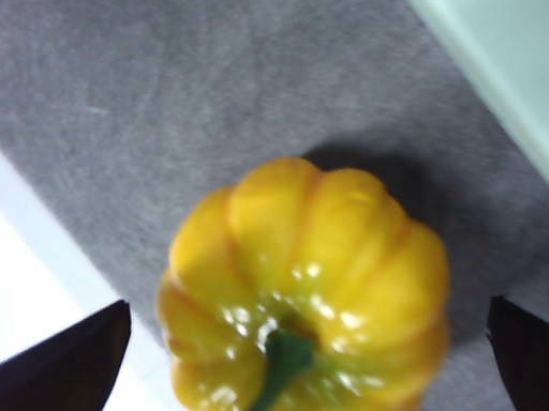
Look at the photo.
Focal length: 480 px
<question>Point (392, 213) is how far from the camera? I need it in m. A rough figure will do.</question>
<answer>approximately 0.12 meters</answer>
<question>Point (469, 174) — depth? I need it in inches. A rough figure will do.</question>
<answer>approximately 6 inches</answer>
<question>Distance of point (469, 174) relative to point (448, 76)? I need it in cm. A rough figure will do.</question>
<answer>approximately 3 centimeters</answer>
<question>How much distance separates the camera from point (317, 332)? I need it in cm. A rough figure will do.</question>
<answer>approximately 11 centimeters</answer>
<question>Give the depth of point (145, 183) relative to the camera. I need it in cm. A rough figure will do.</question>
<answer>approximately 18 centimeters</answer>
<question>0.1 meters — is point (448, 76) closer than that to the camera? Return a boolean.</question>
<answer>false</answer>
